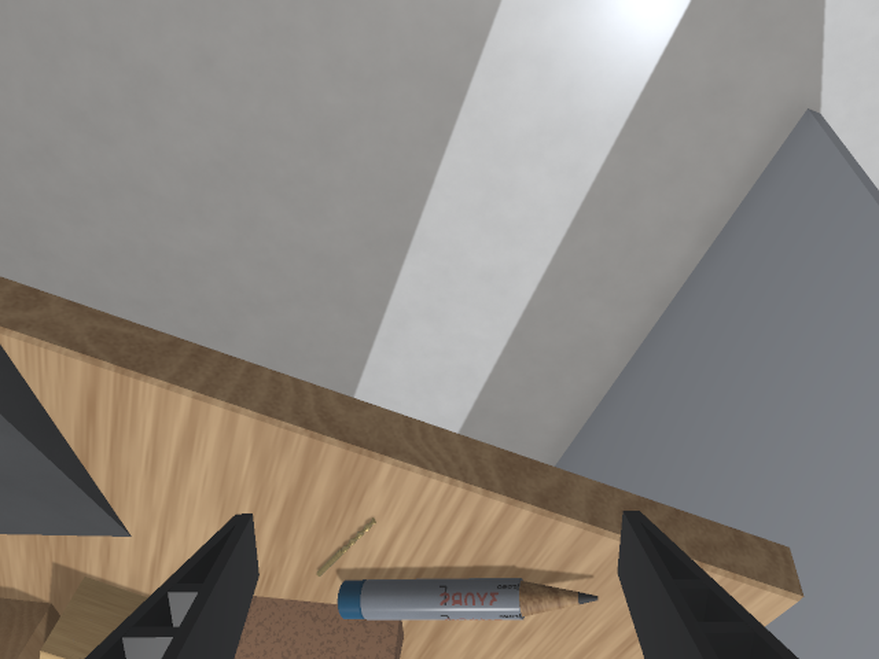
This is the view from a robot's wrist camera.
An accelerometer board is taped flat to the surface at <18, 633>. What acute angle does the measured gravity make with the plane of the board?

0°.

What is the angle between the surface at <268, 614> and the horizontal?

65°.

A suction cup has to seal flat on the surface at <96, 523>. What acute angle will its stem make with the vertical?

10°.

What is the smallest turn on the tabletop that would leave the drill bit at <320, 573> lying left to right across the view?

58°.

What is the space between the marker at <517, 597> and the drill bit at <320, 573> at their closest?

10 millimetres.

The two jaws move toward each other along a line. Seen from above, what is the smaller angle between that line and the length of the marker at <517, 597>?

13°.

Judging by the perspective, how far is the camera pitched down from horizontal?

51°.

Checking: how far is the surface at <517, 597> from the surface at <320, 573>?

99 millimetres.

